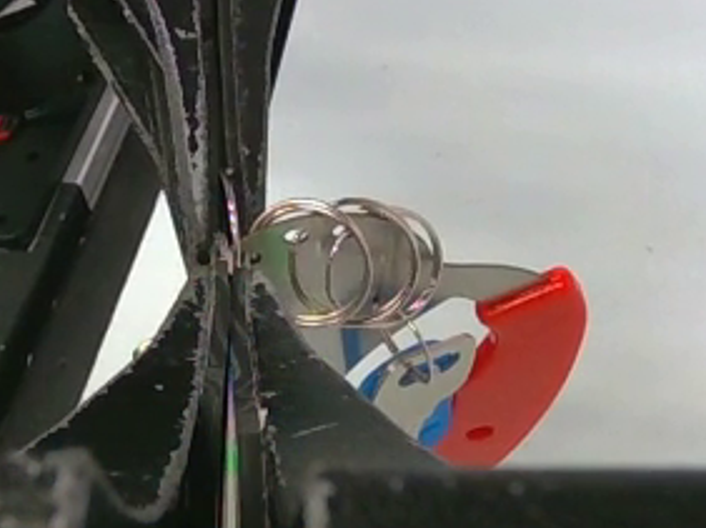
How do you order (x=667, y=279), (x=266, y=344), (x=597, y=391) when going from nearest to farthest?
(x=266, y=344) → (x=597, y=391) → (x=667, y=279)

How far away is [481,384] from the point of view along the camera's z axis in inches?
8.44

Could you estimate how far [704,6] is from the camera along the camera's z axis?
1.648 ft

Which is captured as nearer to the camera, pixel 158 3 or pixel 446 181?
pixel 158 3

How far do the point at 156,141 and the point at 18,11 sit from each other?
11.06 inches

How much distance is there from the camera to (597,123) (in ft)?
1.512

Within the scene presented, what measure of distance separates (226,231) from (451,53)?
0.346 metres

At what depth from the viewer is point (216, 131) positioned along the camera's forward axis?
173 mm

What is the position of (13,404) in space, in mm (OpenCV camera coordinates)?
(-142, 59, 402)

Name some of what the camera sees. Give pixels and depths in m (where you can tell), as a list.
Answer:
- blue key (399,376): 0.192 m
- keyring (344,256)

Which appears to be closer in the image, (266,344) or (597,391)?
(266,344)

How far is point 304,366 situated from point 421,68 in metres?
0.405

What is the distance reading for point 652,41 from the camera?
49.1cm

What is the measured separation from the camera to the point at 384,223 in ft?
0.583

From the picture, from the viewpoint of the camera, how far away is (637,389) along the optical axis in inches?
15.02

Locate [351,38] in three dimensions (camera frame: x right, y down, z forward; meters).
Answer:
(-0.001, -0.119, 0.510)

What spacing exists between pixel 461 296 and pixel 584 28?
343mm

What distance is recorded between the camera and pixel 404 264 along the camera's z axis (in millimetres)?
180
